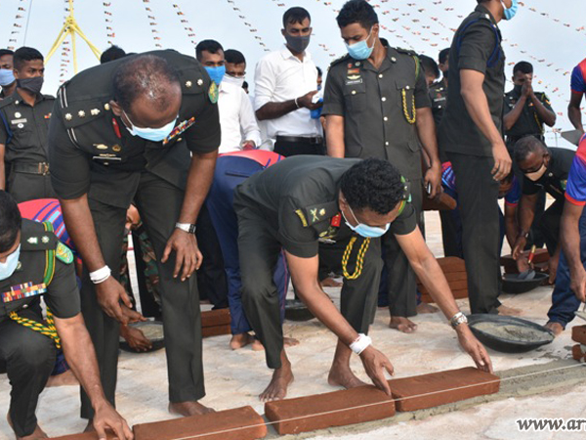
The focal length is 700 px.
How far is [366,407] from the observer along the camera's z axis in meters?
2.97

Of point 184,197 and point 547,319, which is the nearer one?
point 184,197

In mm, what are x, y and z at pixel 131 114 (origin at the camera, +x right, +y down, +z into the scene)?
(-613, -398, 2670)

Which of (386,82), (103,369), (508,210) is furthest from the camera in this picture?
(508,210)

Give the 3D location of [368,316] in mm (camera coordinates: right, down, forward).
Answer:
(379, 482, 3521)

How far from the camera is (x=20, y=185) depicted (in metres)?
5.28

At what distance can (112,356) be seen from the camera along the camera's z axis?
3.19 m

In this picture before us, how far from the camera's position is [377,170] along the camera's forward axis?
2.88 meters

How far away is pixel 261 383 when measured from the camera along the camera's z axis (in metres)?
3.72

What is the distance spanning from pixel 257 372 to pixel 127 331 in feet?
2.91

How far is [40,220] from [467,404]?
2.46 meters

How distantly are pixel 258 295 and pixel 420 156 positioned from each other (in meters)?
1.80

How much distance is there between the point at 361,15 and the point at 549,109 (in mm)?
3297

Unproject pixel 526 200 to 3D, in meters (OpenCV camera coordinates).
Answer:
(1.75, -0.14, 5.27)

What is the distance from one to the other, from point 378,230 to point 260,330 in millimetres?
857

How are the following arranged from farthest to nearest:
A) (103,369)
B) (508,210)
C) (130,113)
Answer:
(508,210) → (103,369) → (130,113)

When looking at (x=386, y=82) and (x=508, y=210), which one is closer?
(x=386, y=82)

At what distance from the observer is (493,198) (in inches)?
172

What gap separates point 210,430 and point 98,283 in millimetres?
785

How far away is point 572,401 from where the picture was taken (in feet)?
10.3

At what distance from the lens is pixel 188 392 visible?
3.25 m

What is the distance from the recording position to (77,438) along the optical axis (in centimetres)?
269

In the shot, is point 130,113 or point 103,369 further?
point 103,369
